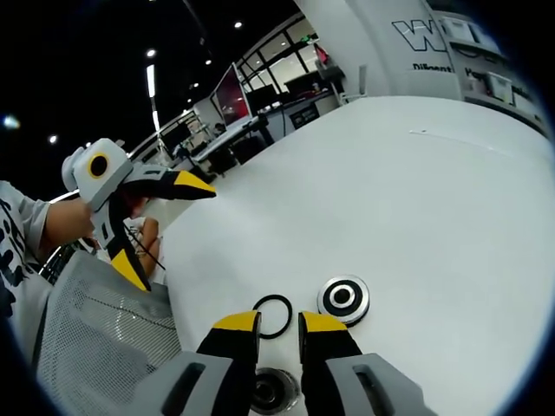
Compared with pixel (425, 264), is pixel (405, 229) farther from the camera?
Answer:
Yes.
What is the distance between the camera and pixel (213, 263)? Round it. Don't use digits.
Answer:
Ten inches.
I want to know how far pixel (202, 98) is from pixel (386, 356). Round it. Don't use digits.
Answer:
Two hundred twenty-two inches.
